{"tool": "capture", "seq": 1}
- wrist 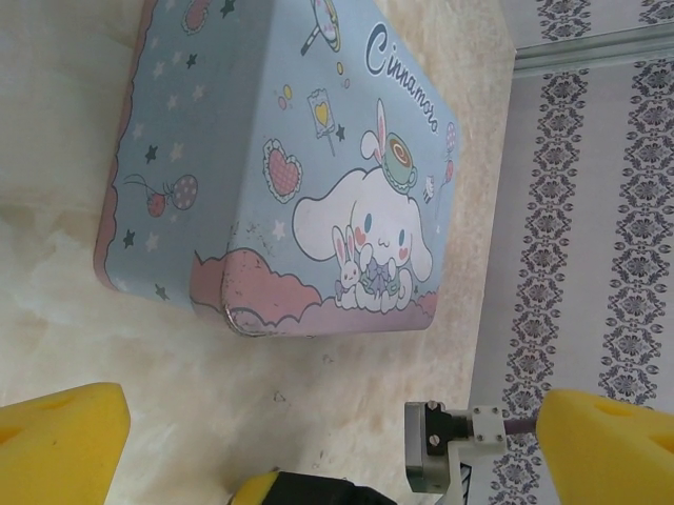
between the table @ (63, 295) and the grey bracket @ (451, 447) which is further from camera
the grey bracket
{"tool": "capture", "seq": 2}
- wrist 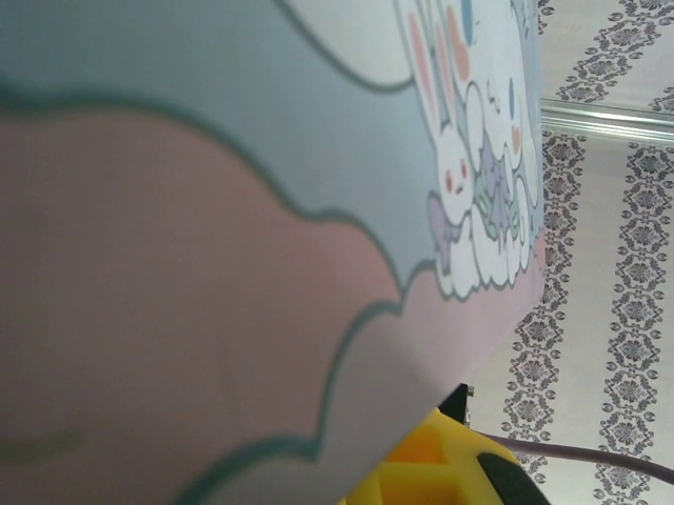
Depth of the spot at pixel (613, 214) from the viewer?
65.2 cm
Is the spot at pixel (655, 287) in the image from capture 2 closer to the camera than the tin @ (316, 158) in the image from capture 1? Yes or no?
no
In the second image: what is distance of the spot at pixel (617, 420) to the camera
59.3 cm
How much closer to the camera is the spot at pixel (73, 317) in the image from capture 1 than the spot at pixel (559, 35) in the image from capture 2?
39.5 cm
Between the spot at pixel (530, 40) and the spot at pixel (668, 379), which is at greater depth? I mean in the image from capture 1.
the spot at pixel (530, 40)
